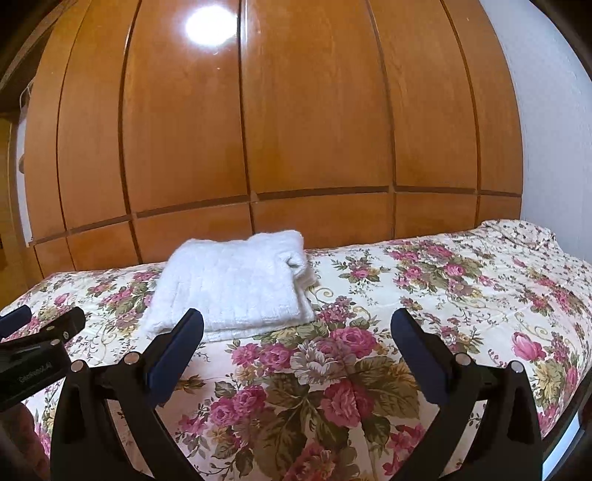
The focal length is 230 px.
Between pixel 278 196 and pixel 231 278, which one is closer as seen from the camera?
pixel 231 278

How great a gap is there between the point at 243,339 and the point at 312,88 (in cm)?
57.1

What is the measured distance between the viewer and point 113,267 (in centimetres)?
59.1

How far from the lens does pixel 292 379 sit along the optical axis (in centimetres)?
20.0

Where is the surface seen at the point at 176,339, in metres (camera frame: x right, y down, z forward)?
(-0.052, 0.040, 0.084)

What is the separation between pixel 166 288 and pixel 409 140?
0.670 metres

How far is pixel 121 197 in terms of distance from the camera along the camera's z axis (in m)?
0.523

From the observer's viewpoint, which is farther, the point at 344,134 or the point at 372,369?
the point at 344,134

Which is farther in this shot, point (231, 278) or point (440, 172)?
point (440, 172)

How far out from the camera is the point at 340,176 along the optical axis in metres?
0.561

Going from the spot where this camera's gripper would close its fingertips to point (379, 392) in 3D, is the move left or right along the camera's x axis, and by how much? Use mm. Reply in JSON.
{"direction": "right", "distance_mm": 79}

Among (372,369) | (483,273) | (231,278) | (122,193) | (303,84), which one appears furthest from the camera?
(122,193)

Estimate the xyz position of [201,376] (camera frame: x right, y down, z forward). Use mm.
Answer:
(-103, 141, 205)

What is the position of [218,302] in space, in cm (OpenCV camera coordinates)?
(-9.8, 6.8, 26.9)

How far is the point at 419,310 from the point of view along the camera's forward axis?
0.282 meters

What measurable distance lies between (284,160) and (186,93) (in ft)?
1.110

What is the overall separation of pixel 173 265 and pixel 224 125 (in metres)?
0.375

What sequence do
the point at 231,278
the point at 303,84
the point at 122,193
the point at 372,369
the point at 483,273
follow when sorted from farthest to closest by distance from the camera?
the point at 122,193 > the point at 303,84 > the point at 483,273 > the point at 231,278 > the point at 372,369

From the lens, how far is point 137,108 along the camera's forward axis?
43.9cm

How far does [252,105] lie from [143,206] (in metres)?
0.413

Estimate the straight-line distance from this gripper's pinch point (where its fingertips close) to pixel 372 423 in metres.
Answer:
0.131

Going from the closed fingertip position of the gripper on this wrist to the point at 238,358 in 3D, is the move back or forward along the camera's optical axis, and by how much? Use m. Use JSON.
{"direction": "forward", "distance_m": 0.103}

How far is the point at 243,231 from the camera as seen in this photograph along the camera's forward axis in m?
0.593

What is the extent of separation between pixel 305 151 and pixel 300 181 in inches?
3.08

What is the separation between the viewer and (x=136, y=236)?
57.2 cm

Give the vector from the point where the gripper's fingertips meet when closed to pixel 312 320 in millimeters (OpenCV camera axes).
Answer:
(20, 59, 159)

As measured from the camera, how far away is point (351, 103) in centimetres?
49.3
